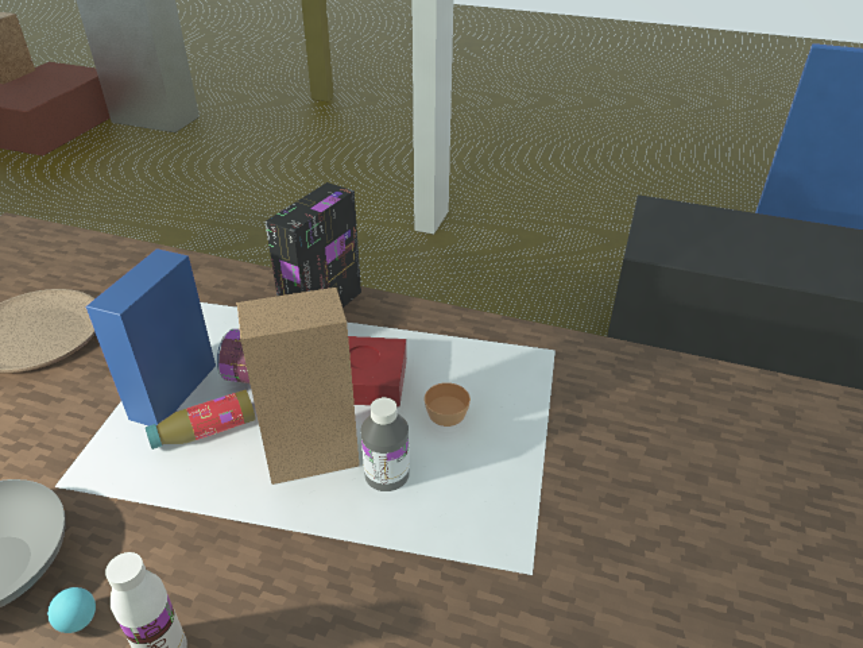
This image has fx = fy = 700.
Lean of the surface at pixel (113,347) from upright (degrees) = 0
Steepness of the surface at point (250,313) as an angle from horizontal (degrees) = 0
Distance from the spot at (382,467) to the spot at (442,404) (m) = 0.165
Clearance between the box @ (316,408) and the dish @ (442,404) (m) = 0.102
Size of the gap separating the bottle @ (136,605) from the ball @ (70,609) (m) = 0.056
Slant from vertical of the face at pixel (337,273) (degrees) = 0
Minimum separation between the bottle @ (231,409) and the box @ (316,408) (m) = 0.040
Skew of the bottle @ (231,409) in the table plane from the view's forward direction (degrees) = 62
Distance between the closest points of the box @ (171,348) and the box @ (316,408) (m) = 0.148
